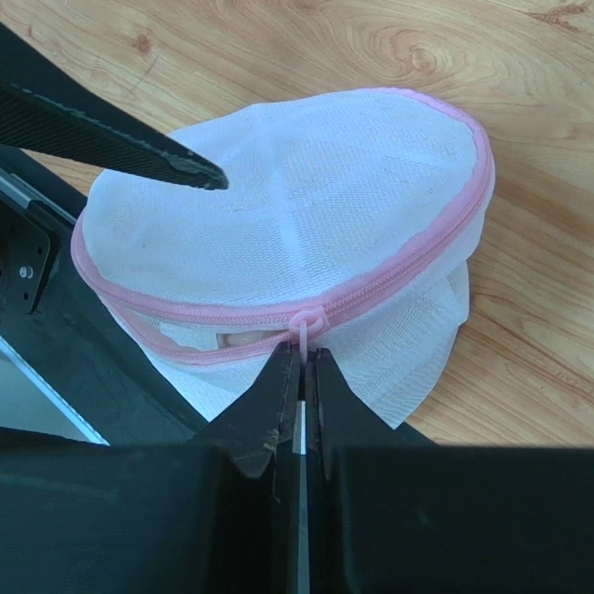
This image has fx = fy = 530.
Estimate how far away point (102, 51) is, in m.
0.380
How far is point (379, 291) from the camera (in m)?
0.146
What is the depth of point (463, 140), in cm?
17.9
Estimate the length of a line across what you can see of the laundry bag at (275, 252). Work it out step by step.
Physical span ≈ 12.9 cm
Edge pixels: (71, 243), (465, 261)
Span in the image = √((465 - 71)² + (261 - 243)²) = 394 px
